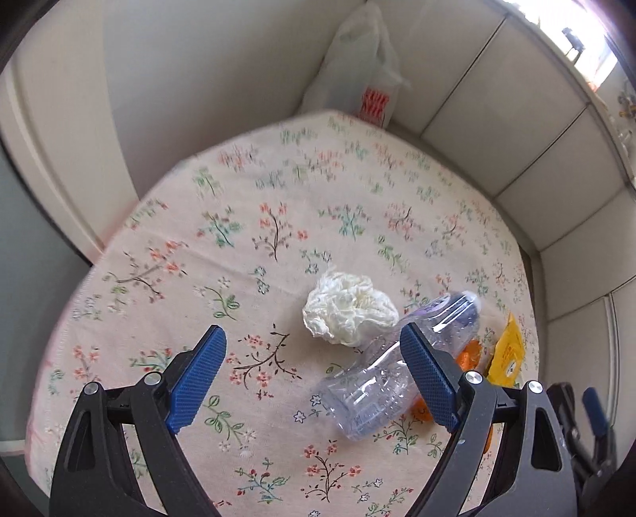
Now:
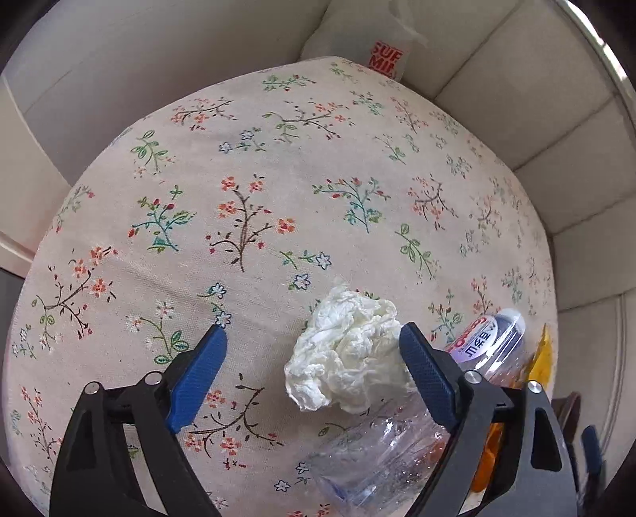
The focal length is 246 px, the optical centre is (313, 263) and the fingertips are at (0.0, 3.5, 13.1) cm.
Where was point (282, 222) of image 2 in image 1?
[300, 233]
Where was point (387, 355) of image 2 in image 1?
[368, 308]
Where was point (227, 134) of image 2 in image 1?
[260, 173]
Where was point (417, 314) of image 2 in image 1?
[393, 294]
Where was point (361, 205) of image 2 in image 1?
[350, 223]
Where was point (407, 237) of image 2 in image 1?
[383, 244]
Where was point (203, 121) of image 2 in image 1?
[242, 163]
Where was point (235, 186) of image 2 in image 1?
[268, 209]
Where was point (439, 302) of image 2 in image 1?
[409, 288]
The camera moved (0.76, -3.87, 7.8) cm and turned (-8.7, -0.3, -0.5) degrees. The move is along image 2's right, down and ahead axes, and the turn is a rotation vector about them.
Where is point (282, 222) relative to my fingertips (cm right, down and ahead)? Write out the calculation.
Same point in image 1: (300, 233)
Lens distortion: small
Corrected for the turn = (300, 233) rotated by (8.7, 0.3, 0.5) degrees = (301, 194)
Parallax in y = 194 - 222 = -28 px
Pixels from centre = 194 - 263 = -69 px
Depth = (focal length * move down - pixels from centre * move ahead) / parallax = (246 * (-3.87) - (-69) * 7.8) / (-28) = (-952.02 - (-538.2)) / (-28) = -413.82 / (-28) = 14.8 cm
Right of the camera = (x - centre x) * depth / focal length = (282 - 313) * 14.8 / 246 = -1.9 cm
Down from the camera = (y - centre y) * depth / focal length = (222 - 263) * 14.8 / 246 = -2.5 cm
From the fingertips = (right, down, depth) - fingertips = (-1.9, -2.5, 14.8) - (0.0, 3.5, 13.1) = (-1.9, -6.0, 1.7) cm
Is that point where the fingertips would close? no
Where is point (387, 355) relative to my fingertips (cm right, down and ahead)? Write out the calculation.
Same point in image 1: (368, 308)
Lens distortion: too large to triangulate
Estimated depth: about 10.7 cm
Right of the camera: about 3.5 cm
Down from the camera: about 4.4 cm
From the fingertips = (right, down, depth) - fingertips = (3.5, 4.4, 10.7) - (0.0, 3.5, 13.1) = (3.5, 0.9, -2.4) cm
Is that point where the fingertips would close? maybe
